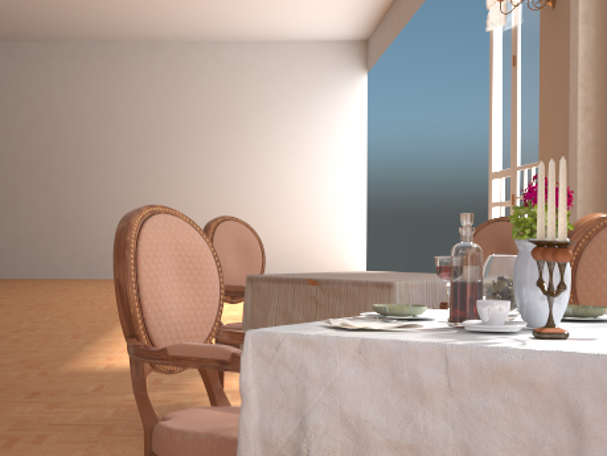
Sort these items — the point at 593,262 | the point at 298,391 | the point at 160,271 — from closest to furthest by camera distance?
the point at 298,391 < the point at 160,271 < the point at 593,262

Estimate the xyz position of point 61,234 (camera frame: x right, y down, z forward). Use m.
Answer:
(-4.08, 0.11, 19.48)

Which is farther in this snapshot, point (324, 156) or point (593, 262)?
point (324, 156)

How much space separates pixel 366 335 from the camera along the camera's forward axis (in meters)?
2.17

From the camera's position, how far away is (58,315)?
1146 cm

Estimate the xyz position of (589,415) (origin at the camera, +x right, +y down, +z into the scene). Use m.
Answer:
(0.45, 0.30, 1.90)

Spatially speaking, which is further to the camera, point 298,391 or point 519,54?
point 519,54

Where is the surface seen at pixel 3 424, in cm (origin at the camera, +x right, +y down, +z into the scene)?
(-132, 87, 506)

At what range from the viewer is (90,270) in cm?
1952

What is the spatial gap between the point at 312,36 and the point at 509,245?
1416cm

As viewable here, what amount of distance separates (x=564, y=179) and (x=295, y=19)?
15910 mm

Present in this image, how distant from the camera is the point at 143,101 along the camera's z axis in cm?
1956

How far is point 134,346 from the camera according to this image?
2.61 metres

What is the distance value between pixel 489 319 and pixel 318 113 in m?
17.6

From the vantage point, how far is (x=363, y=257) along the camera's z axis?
1975 centimetres

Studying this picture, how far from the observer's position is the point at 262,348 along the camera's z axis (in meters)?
2.22

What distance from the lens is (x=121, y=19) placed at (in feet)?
57.2

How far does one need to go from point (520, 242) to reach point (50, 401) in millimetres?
3940

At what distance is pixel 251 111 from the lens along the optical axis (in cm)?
1965

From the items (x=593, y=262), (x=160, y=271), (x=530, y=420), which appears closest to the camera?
(x=530, y=420)

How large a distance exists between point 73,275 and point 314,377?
58.3ft

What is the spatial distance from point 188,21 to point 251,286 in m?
13.4

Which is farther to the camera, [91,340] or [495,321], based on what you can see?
[91,340]
